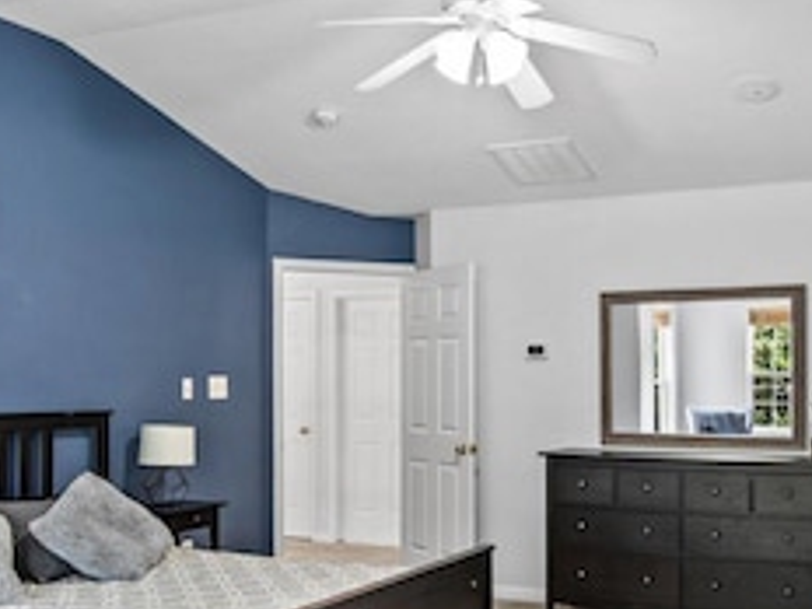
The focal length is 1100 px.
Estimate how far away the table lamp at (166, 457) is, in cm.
511.3
